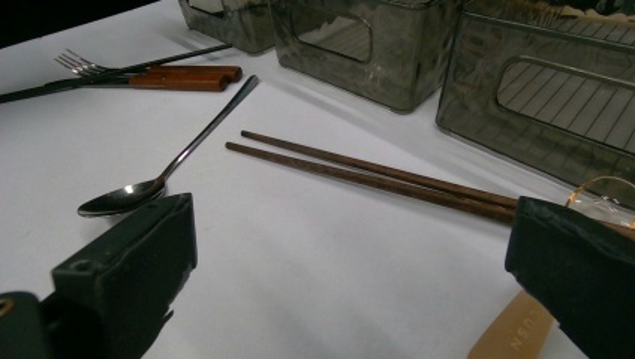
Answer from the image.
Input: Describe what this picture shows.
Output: A gripper's two dark jaws are open over a white table with a spoon, a fork, chopsticks and see-through grey bins on it.
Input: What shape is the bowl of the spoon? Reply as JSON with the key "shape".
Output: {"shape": "oval"}
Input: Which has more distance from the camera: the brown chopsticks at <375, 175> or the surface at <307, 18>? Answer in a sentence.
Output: That's the surface at <307, 18>.
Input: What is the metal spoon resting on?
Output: The metal spoon is resting on a white tabletop.
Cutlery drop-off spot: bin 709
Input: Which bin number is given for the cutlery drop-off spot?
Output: The cutlery drop-off spot is bin 709.
